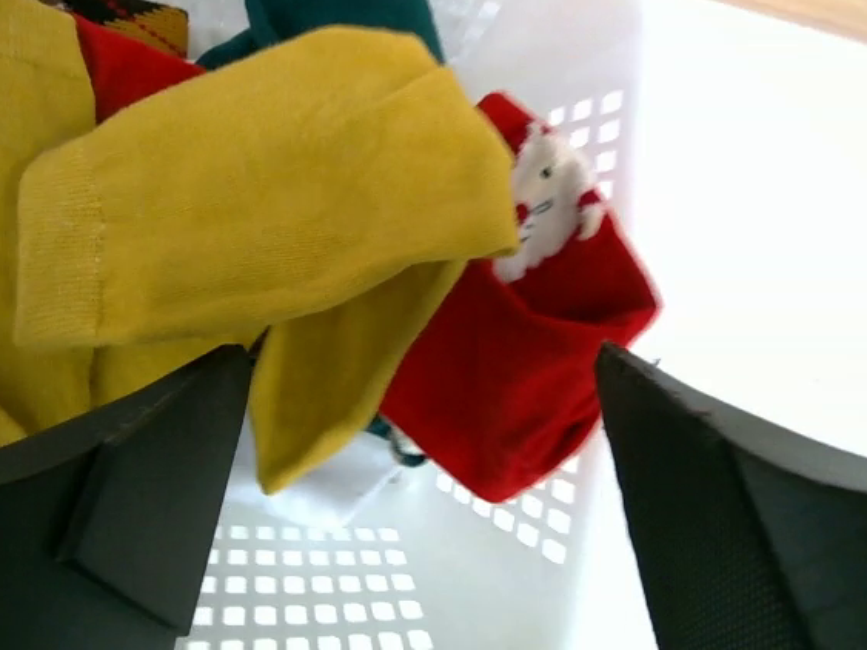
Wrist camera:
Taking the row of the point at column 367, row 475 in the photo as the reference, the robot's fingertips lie above it.
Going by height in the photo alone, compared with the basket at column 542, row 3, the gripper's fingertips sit lower.
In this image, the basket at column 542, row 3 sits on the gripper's right.
